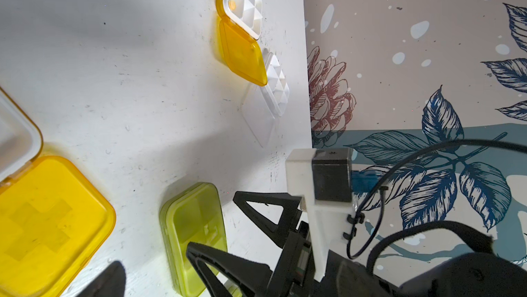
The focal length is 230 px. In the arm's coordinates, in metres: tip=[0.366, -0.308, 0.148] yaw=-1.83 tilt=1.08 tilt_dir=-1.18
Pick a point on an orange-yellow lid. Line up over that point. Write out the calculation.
Orange-yellow lid: pixel (23, 244)
Going straight down, the gripper lands at: (83, 223)
Gap right in the image ≈ -0.033 m
Gap up in the image ≈ -0.005 m
Image right, in the arm's axes = (cos(yaw), sin(yaw)) = (cos(-1.83), sin(-1.83)) = (-0.256, -0.967)
Image up, in the arm's axes = (-sin(yaw), cos(yaw)) = (0.967, -0.256)
Move = gap right × image right + gap up × image up = -0.033 × (-0.256, -0.967) + (-0.005) × (0.967, -0.256) = (0.004, 0.033) m
New position = tip + move = (0.366, -0.308) + (0.004, 0.033) = (0.370, -0.275) m
Length of the move = √(0.004² + 0.033²) = 0.033 m
Lined up before the move (within 0.02 m)? 0.033 ≥ 0.02, so no
